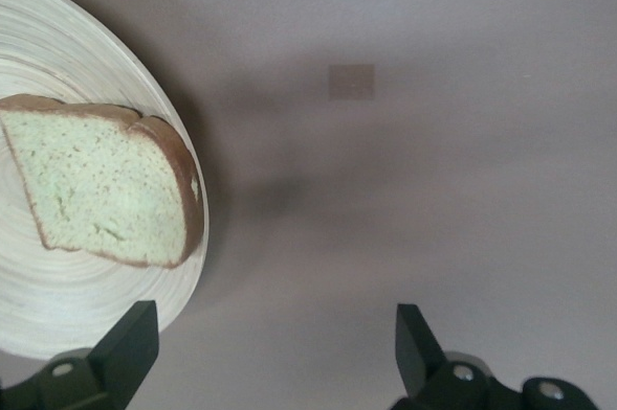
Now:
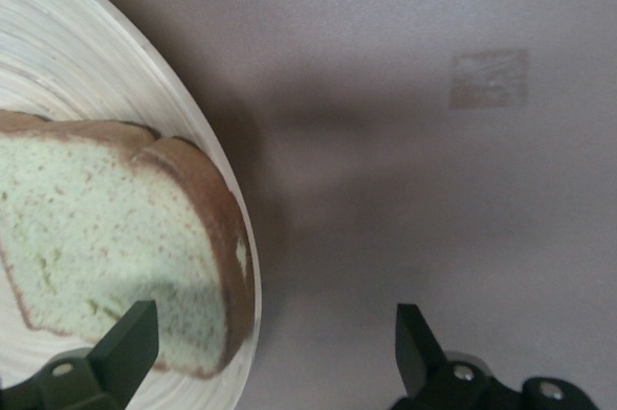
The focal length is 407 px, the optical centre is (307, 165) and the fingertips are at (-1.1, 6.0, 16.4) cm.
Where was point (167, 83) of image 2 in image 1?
[147, 81]
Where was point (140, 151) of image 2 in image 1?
[133, 124]
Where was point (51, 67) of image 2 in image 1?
[67, 67]
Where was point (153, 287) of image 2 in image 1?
[139, 210]
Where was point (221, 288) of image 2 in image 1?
[182, 207]
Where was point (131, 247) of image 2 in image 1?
[125, 184]
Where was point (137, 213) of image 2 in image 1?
[130, 162]
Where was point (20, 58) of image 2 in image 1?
[44, 60]
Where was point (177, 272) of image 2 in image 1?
[155, 198]
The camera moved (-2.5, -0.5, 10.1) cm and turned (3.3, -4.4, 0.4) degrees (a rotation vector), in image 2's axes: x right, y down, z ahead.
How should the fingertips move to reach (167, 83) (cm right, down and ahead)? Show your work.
Match in image 1: (147, 81)
Lens distortion: small
Corrected for the turn = (147, 81) rotated by (-3.3, 4.4, -0.4) degrees = (183, 108)
Shift in y = 108 - 83 = 25 px
Pixels from centre = 108 - 165 = -57 px
Depth = (focal length * move down - pixels from centre * move ahead) / shift = (407 * (-0.5) - (-57) * 10.1) / 25 = (-203.5 - (-575.7)) / 25 = 372.2 / 25 = 14.9 cm
Right of the camera = (x - centre x) * depth / focal length = (167 - 307) * 14.9 / 407 = -5.1 cm
Down from the camera = (y - centre y) * depth / focal length = (83 - 165) * 14.9 / 407 = -3.0 cm
Offset = (right, down, depth) - fingertips = (-5.1, -3.0, 14.9) - (-1.1, 6.0, 16.4) = (-4.0, -9.0, -1.5) cm
Between the fingers? no
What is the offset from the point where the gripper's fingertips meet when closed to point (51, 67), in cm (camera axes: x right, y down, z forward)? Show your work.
Match in image 1: (67, 67)
Lens distortion: small
Corrected for the turn = (67, 67) rotated by (-3.3, 4.4, -0.4) degrees = (109, 96)
Shift in x = 109 - 51 = 58 px
Pixels from centre = 109 - 307 = -198 px
Depth = (focal length * move right - pixels from centre * move ahead) / shift = (407 * (-2.5) - (-198) * 10.1) / 58 = (-1017.5 - (-1999.8)) / 58 = 982.3 / 58 = 16.9 cm
Right of the camera: about -10.8 cm
Down from the camera: about -4.2 cm
Offset = (right, down, depth) - fingertips = (-10.8, -4.2, 16.9) - (-1.1, 6.0, 16.4) = (-9.7, -10.2, 0.5) cm
Between the fingers? no
